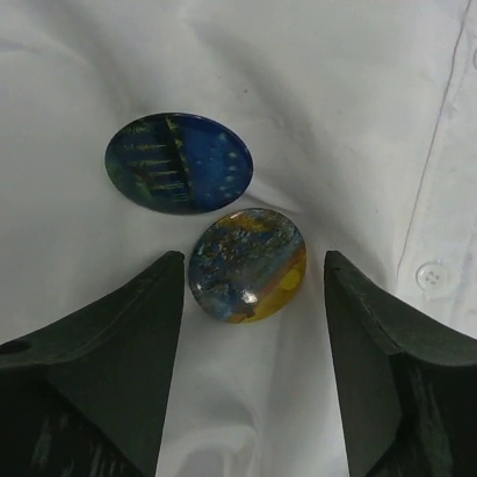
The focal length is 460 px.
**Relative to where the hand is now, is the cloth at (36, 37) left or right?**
Left.

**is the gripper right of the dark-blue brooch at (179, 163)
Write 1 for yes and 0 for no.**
1

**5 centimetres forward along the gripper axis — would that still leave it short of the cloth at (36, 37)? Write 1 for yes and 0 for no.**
0

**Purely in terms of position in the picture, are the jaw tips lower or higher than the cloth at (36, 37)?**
Lower.

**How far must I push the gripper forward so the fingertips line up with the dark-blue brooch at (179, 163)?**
Around 16 millimetres.

